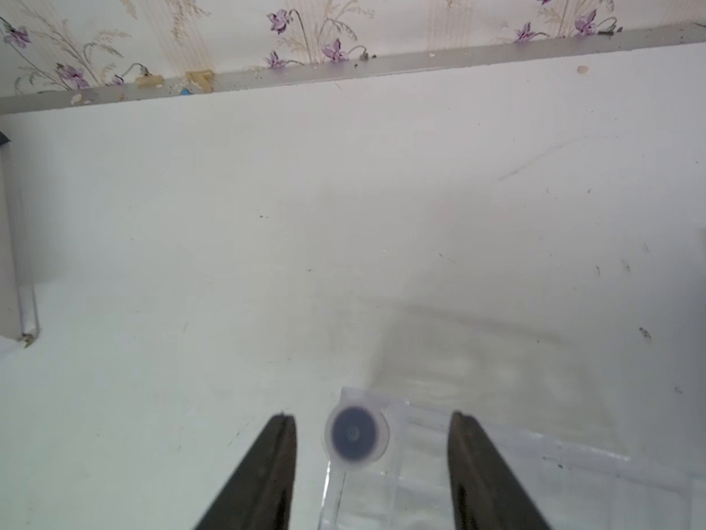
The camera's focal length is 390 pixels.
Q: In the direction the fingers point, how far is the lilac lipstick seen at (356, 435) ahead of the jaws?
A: about 0.8cm
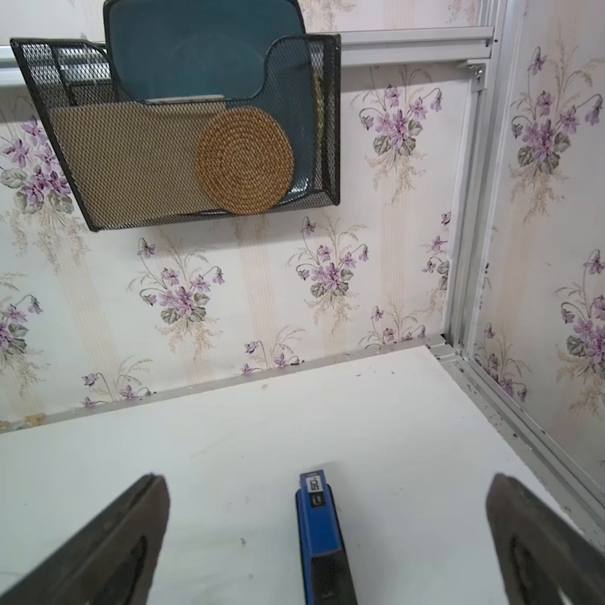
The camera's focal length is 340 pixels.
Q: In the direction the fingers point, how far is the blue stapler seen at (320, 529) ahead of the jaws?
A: about 10.4cm
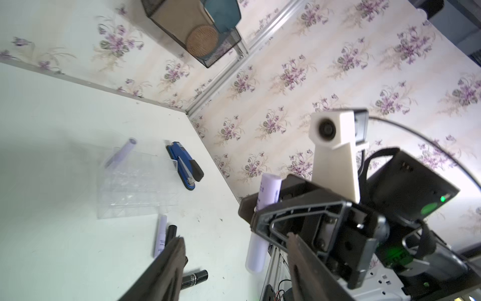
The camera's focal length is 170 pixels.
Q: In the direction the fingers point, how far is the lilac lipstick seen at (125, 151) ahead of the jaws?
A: about 21.2cm
